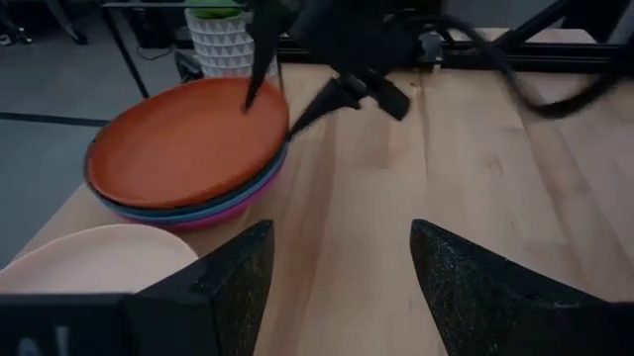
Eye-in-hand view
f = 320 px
Q: Would the surface at (535, 59) be more than 1000 millimeters from the camera in this shot? Reply YES or NO.
A: NO
Q: Which lies at a shorter distance from the camera: the surface at (566, 164) or the surface at (129, 244)?
A: The surface at (129, 244) sits closer.
Q: I want to know how far the surface at (566, 164) is from the surface at (129, 244). Measure in millimetres.
A: Just about 487 millimeters.
Q: what depth is the surface at (70, 272) at
Measure in millimetres.
A: About 254 millimeters from the camera.
Q: Which one is farther, camera-wise: the surface at (128, 83) or the surface at (394, 234)?
A: the surface at (128, 83)
Q: The surface at (16, 222) — depth? Measure in millimetres.
A: The surface at (16, 222) sits about 1429 millimeters away.
